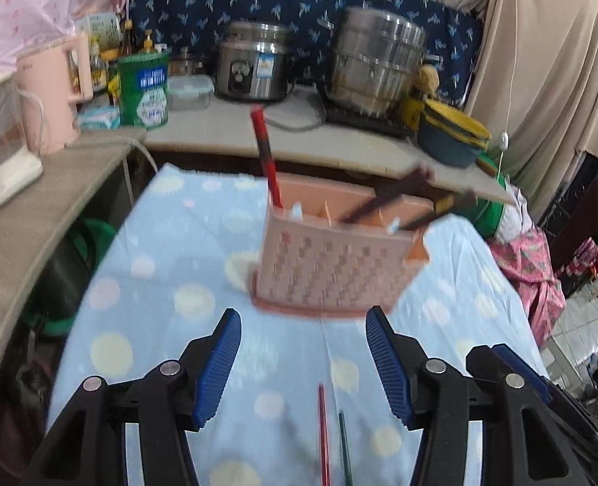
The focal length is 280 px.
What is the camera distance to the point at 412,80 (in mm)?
687

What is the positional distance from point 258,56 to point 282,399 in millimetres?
806

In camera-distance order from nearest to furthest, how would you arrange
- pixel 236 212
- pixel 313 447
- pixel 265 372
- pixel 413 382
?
pixel 413 382 < pixel 313 447 < pixel 265 372 < pixel 236 212

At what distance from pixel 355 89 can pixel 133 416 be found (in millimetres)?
815

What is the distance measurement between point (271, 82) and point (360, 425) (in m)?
0.85

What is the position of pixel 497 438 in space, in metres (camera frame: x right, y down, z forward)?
(0.055, 0.055, 0.050)

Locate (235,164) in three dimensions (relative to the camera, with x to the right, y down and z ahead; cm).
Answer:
(-14.5, -17.7, 61.4)

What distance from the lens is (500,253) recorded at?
813mm

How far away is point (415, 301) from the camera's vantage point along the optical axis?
372 mm

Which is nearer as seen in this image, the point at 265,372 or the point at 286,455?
the point at 286,455

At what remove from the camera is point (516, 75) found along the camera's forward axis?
73.6 cm

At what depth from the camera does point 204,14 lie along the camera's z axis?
2.494 feet

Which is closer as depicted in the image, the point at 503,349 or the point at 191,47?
the point at 503,349

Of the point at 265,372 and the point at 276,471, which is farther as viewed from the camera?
the point at 265,372

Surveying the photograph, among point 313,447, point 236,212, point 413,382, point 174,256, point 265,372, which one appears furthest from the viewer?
point 236,212

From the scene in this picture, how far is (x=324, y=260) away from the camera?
0.26 m

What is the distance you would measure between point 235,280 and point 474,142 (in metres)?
0.72

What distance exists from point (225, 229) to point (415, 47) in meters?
0.69

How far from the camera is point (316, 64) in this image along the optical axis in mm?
953

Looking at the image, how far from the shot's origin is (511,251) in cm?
78.9

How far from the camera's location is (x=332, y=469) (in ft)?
0.67

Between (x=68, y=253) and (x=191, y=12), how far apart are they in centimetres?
94.7

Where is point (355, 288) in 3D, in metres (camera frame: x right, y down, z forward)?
(0.061, 0.049, 0.297)
